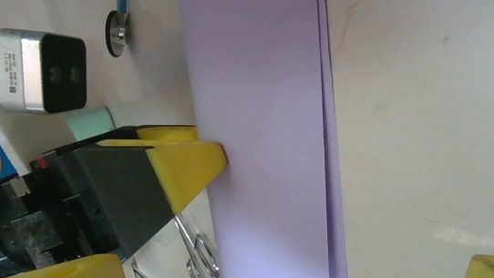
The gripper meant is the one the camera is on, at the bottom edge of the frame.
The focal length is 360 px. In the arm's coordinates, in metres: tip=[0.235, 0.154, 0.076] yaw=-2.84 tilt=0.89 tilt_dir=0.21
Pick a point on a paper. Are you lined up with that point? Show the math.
Paper: at (264, 154)
Where the gripper would land if lowered straight down: (433, 193)
Error right in the image ≈ -0.082 m
Error up in the image ≈ -0.007 m (as if seen from straight overhead; perspective puts the point's pixel above the landing spot)
Image right, in the arm's axes = (cos(yaw), sin(yaw)) = (cos(-2.84), sin(-2.84)) = (-0.955, -0.297)
Image up, in the arm's axes = (-sin(yaw), cos(yaw)) = (0.297, -0.955)
Move = error right * image right + error up * image up = -0.082 * (-0.955, -0.297) + (-0.007) * (0.297, -0.955) = (0.076, 0.031) m
Target = tip + move = (0.235, 0.154) + (0.076, 0.031) = (0.311, 0.185) m
Distance to move = sqrt(0.076^2 + 0.031^2) = 0.082 m
Lined up (within 0.02 m)? 0.082 >= 0.02, so no
